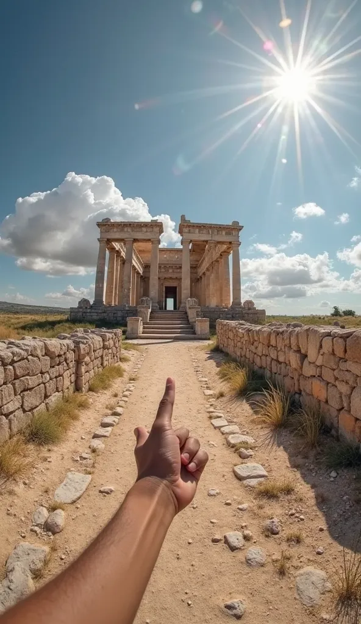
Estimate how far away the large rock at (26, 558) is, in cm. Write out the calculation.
Endpoints: (7, 558), (48, 558)
True span ≈ 29.5 cm
Span in pixels = 48 − 7 = 41 px
Focal length ≈ 300 px
Depth = focal length × true span / span in pixels = 300 × 29.5 / 41 = 215.9 cm
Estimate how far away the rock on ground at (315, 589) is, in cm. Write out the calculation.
Endpoints: (310, 567), (310, 607)
True span ≈ 25.7 cm
Span in pixels = 607 − 567 = 40 px
Depth = focal length × true span / span in pixels = 300 × 25.7 / 40 = 192.8 cm
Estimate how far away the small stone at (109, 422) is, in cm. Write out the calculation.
Endpoints: (100, 422), (118, 420)
True span ≈ 29.7 cm
Span in pixels = √((118 − 100)² + (422 − 420)²) = 18 px
Depth = focal length × true span / span in pixels = 300 × 29.7 / 18 = 495.0 cm
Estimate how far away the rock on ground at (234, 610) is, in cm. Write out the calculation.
Endpoints: (223, 608), (245, 608)
True span ≈ 13.4 cm
Span in pixels = 245 − 223 = 22 px
Depth = focal length × true span / span in pixels = 300 × 13.4 / 22 = 182.7 cm
